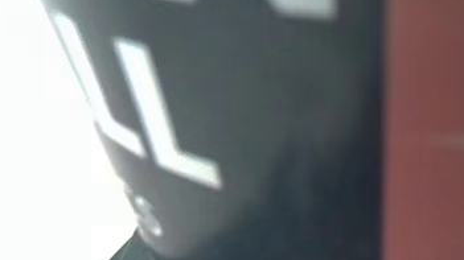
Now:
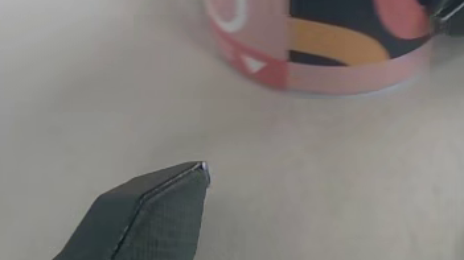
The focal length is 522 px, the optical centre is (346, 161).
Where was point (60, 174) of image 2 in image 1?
out of view
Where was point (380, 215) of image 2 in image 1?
out of view
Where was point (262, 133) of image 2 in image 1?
out of view
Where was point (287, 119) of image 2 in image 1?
out of view
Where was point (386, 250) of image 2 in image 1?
out of view
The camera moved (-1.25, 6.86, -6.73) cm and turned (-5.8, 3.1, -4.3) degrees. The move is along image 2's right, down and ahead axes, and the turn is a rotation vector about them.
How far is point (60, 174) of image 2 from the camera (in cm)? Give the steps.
Same point in image 1: out of view, so can't triangulate
Depth ≈ 11.1 cm
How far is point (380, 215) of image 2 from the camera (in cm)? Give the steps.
Same point in image 1: out of view, so can't triangulate
Depth ≈ 11.4 cm
